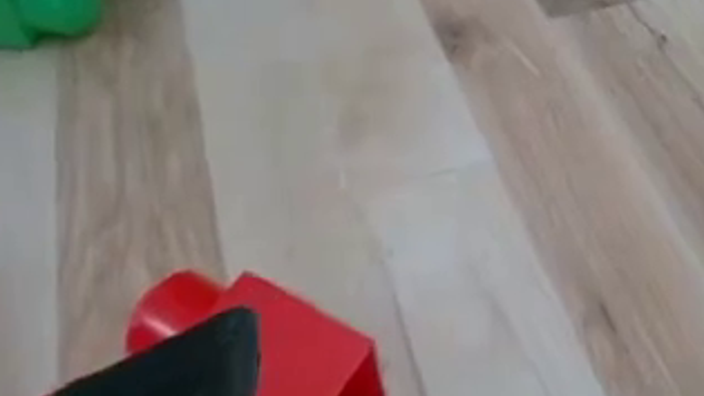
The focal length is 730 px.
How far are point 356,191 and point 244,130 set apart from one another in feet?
0.153

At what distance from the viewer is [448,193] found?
22.3cm

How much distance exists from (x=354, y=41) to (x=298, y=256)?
0.094m

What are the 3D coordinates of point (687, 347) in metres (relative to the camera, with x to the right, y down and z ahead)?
(0.089, 0.040, 0.183)

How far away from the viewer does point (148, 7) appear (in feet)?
0.963

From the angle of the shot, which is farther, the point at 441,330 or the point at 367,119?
the point at 367,119

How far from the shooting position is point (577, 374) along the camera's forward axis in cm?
18.3

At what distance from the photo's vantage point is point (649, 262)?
0.657 feet

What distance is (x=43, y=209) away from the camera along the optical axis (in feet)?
0.776

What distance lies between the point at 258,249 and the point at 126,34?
0.114 meters

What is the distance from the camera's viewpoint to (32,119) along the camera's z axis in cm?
26.2

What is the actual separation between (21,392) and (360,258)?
0.094m

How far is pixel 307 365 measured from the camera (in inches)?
6.29

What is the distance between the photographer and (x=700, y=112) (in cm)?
23.2

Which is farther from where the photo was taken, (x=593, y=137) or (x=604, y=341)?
(x=593, y=137)

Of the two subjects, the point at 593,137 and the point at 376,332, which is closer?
the point at 376,332

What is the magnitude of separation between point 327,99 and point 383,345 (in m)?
0.095

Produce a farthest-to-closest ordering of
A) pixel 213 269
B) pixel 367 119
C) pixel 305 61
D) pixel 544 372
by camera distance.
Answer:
pixel 305 61, pixel 367 119, pixel 213 269, pixel 544 372

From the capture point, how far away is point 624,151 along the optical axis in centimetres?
22.6

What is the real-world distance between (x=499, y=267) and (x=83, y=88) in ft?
0.521

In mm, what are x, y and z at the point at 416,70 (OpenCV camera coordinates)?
(24, -45, 259)

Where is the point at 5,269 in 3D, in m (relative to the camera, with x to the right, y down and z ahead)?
(-0.098, 0.021, 0.224)

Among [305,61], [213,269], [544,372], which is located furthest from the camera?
[305,61]
